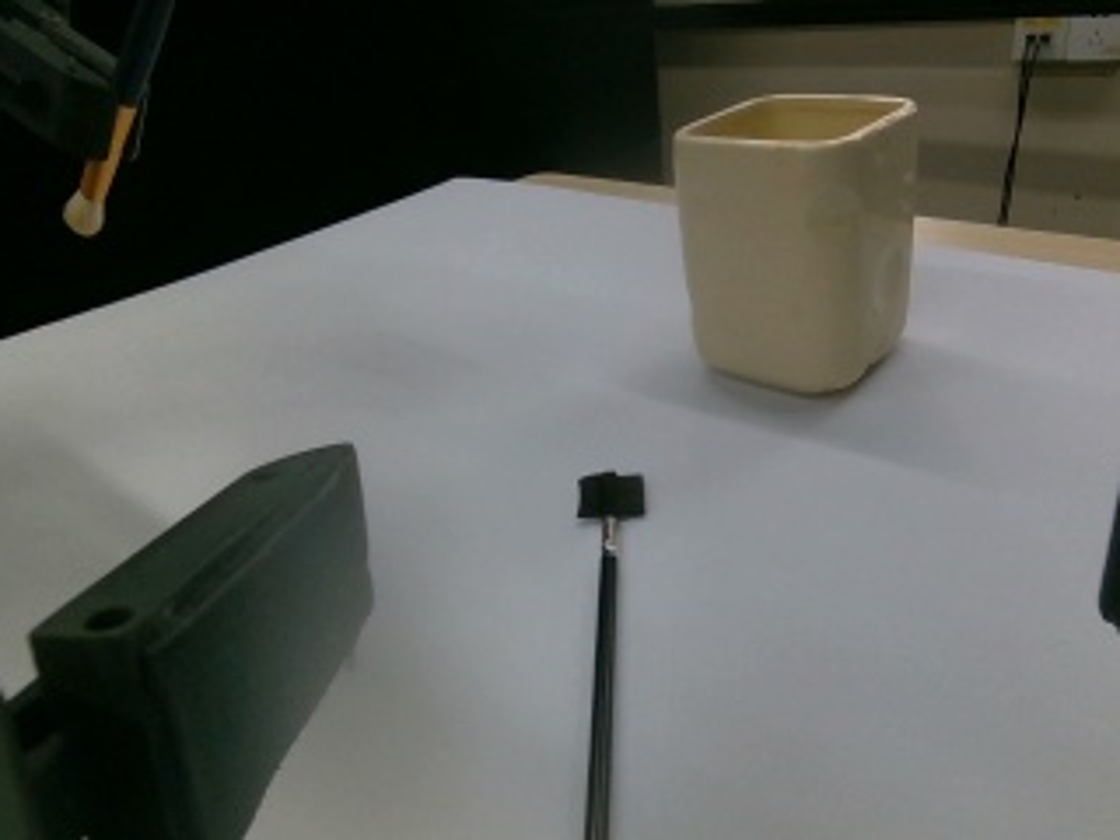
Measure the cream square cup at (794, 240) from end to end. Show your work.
Real span ≈ 13.6 cm
Opposite edges: (794, 96), (794, 390)
Apparent span = 390 - 96 = 294 px
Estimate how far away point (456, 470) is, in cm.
31.9
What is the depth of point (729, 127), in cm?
33.7
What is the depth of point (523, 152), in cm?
122.4
